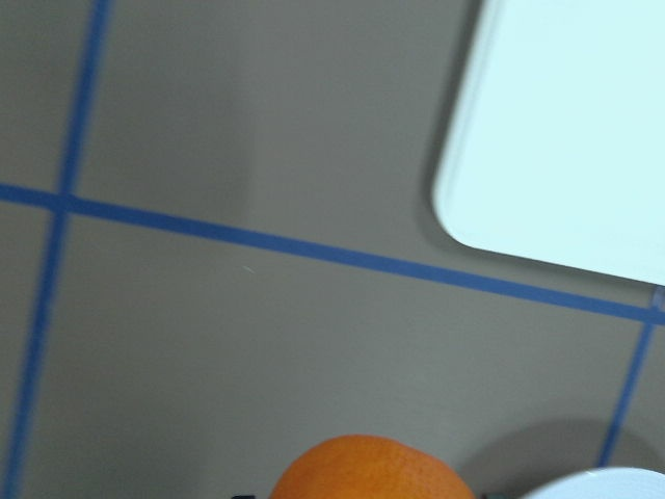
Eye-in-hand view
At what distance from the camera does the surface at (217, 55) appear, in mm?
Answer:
From where the picture was taken, the surface at (217, 55) is about 281 mm away.
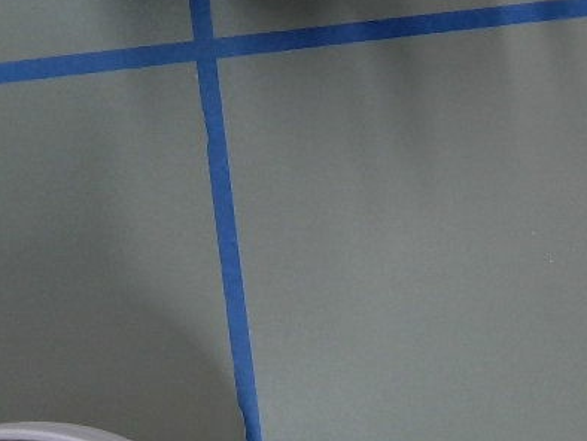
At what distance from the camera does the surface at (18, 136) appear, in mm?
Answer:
From where the picture was taken, the surface at (18, 136) is about 341 mm away.
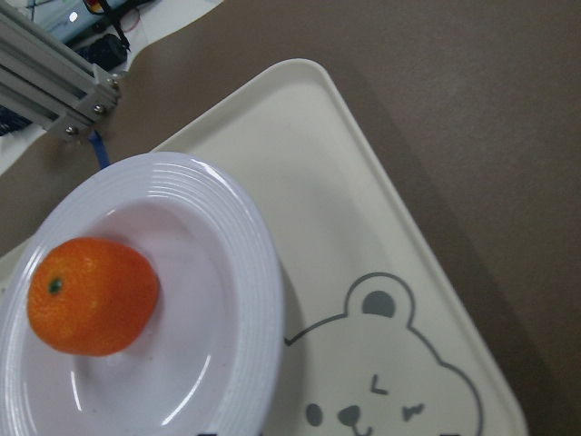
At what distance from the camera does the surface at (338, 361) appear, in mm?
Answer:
From where the picture was taken, the surface at (338, 361) is about 214 mm away.
